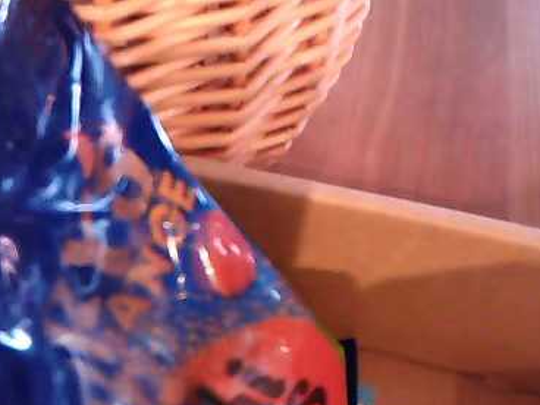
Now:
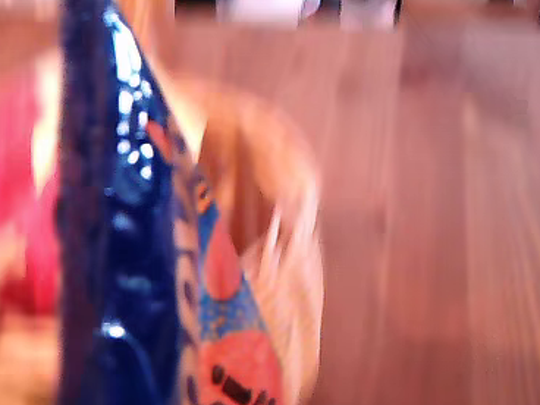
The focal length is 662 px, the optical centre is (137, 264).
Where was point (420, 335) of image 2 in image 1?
[446, 98]
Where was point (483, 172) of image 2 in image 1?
out of view
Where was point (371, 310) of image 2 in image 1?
[385, 60]
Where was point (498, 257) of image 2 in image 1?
out of view
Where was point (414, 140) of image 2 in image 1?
out of view
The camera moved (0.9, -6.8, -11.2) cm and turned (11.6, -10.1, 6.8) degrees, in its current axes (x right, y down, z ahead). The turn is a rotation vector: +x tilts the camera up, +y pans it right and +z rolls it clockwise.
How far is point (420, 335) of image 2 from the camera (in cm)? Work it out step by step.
In image 1: (446, 98)
Lens distortion: small
Without the rotation = (446, 98) rotated by (-11.6, 10.1, -6.8) degrees = (571, 181)
Shift in y = 181 - 335 = -154 px
Pixels from centre = 181 - 264 = -83 px
Depth = (focal length * move down - pixels from centre * move ahead) / shift = (662 * (-6.8) - (-83) * (-11.2)) / (-154) = (-4501.6 - 929.6) / (-154) = -5431.2 / (-154) = 35.3 cm
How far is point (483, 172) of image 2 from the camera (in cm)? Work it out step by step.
In image 1: out of view, so can't triangulate
Depth: about 43.6 cm
